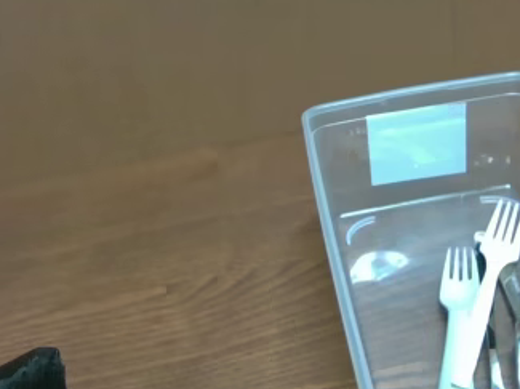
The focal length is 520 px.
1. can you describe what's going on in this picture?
a clear plastic container sits on a brown wooden surface, with some light-colored forks and other utensils inside it. there's a pale rectangle on the container's far side. a bit of something black pokes in at the bottom left corner.
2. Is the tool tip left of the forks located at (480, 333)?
yes
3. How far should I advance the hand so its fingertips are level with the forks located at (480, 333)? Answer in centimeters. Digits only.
15.9
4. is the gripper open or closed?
can't tell, since only a small black piece that may be part of it shows at the bottom left.
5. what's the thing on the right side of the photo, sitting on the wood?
it's a clear plastic container with utensils in it.
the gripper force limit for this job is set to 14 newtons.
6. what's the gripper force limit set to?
it's set to 14 newtons.
